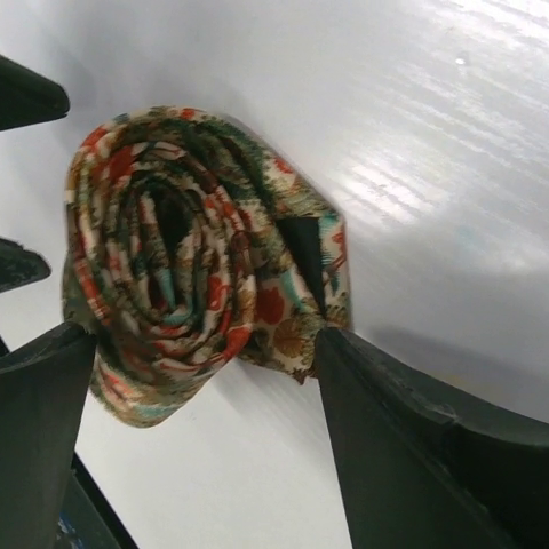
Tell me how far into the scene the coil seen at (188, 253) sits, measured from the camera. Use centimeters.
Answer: About 16.4 cm.
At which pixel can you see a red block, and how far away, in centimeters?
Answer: This photo doesn't show any red block.
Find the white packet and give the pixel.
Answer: This photo doesn't show any white packet.
